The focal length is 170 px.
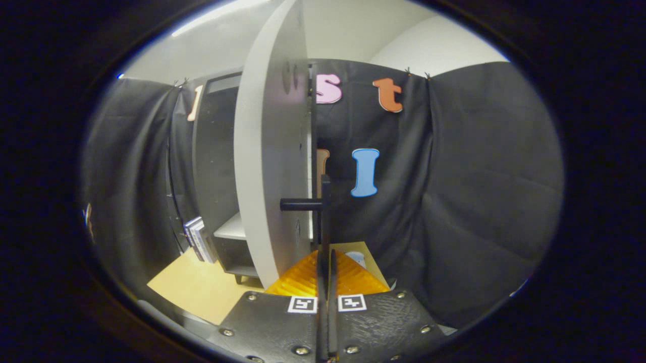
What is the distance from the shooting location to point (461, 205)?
2.124 ft

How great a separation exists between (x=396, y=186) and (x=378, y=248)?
1.755ft

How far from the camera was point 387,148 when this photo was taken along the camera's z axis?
89.5 centimetres

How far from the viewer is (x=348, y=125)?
33.39 inches

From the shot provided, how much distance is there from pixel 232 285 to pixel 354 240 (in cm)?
80.6

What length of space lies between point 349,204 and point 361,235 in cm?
26.9

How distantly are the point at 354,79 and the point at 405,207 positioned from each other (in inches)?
38.44

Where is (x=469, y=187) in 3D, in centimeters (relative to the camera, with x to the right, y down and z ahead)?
(71.1, -0.2, 59.9)

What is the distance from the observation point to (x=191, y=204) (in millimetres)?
711

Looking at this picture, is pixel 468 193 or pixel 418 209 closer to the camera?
pixel 468 193

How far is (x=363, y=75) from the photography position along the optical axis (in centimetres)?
75.4

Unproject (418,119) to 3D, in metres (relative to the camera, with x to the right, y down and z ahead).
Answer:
(0.560, -0.485, 0.820)

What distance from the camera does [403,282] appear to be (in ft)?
3.44

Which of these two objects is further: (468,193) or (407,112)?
(407,112)

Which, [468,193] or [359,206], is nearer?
[468,193]

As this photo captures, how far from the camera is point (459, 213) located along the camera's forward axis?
0.66 meters

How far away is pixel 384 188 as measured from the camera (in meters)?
0.96
